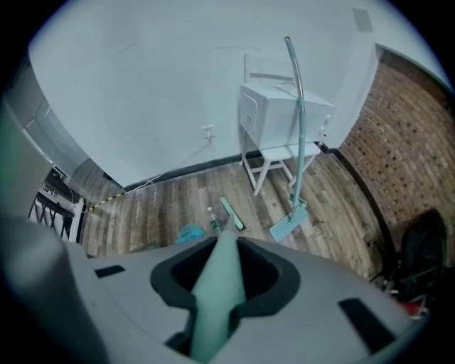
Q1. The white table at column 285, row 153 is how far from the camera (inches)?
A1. Somewhere near 20.3 in.

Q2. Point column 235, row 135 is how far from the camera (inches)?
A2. Somewhere near 32.1 in.

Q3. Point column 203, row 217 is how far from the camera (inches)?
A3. Somewhere near 30.9 in.

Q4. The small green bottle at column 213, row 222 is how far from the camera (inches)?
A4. Somewhere near 27.8 in.

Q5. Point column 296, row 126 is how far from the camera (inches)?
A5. Somewhere near 16.6 in.

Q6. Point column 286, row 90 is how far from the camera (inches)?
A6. Somewhere near 15.3 in.

